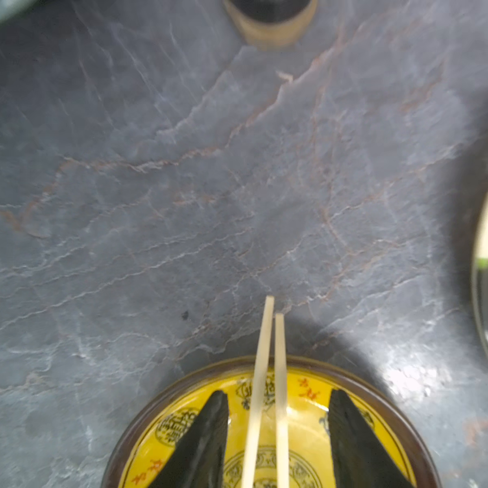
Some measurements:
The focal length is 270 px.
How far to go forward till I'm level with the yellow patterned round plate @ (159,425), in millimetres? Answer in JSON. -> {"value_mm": 11}
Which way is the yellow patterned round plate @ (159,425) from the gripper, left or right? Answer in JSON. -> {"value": "left"}
